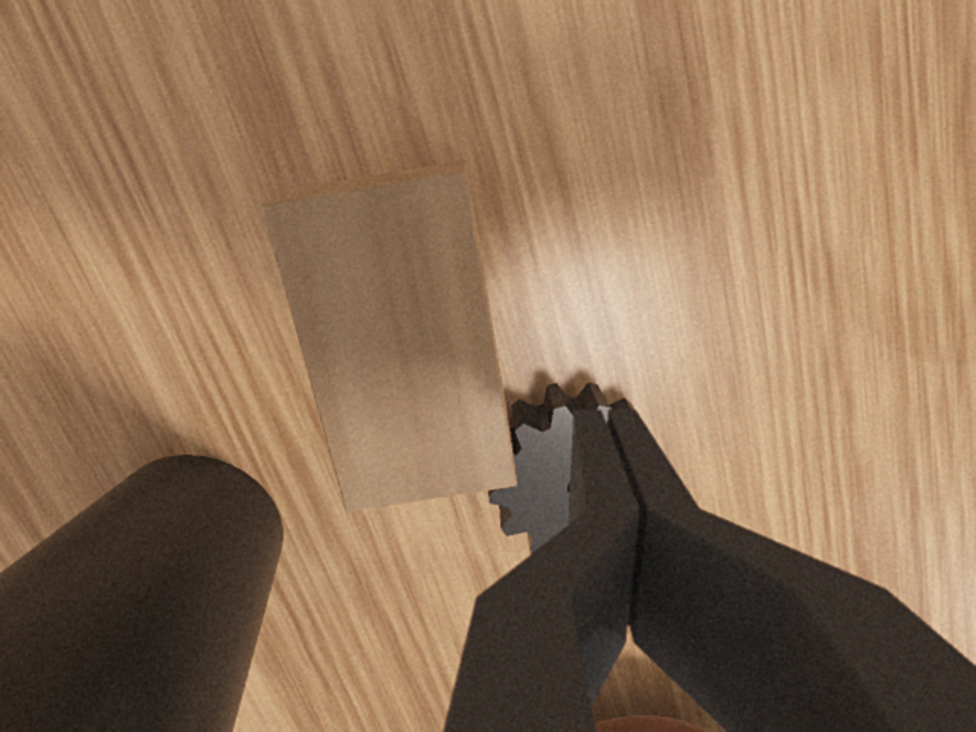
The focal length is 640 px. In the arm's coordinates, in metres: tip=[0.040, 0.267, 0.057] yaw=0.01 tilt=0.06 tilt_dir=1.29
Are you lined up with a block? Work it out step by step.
Block: pixel (397, 333)
Spot straight below the gripper: (545, 330)
Offset right in the picture ≈ -0.038 m
Offset up in the picture ≈ 0.016 m
Picture right, in the arm's axes = (cos(yaw), sin(yaw)) = (cos(0.01), sin(0.01)) = (1.000, 0.010)
Picture up, in the arm's axes = (-sin(yaw), cos(yaw)) = (-0.010, 1.000)
Move = offset right × picture right + offset up × picture up = -0.038 × (1.000, 0.010) + 0.016 × (-0.010, 1.000) = (-0.038, 0.016) m
Target = tip + move = (0.040, 0.267) + (-0.038, 0.016) = (0.002, 0.283) m
Length of the move = √((-0.038)² + 0.016²) = 0.041 m
Lined up (within 0.02 m)? 0.041 ≥ 0.02, so no
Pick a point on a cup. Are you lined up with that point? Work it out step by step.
Cup: pixel (142, 606)
Spot straight below the gripper: (545, 330)
Offset right in the picture ≈ -0.092 m
Offset up in the picture ≈ -0.037 m
Picture right, in the arm's axes = (cos(yaw), sin(yaw)) = (cos(0.01), sin(0.01)) = (1.000, 0.010)
Picture up, in the arm's axes = (-sin(yaw), cos(yaw)) = (-0.010, 1.000)
Move = offset right × picture right + offset up × picture up = -0.092 × (1.000, 0.010) + (-0.037) × (-0.010, 1.000) = (-0.092, -0.038) m
Target = tip + move = (0.040, 0.267) + (-0.092, -0.038) = (-0.052, 0.229) m
Length of the move = √((-0.092)² + (-0.038)²) = 0.100 m
Lined up (within 0.02 m)? 0.100 ≥ 0.02, so no
